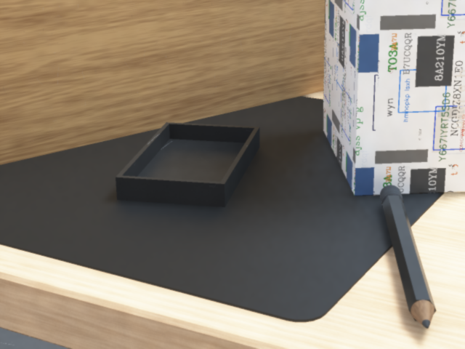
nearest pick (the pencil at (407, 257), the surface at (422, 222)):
pencil at (407, 257)
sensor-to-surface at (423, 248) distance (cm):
42.5
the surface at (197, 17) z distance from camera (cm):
58.6
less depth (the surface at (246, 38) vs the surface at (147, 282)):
surface at (147, 282)
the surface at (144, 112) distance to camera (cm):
58.2
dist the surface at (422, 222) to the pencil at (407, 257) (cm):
6.4
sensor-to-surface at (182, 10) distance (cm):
57.8
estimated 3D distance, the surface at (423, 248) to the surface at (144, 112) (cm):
22.2
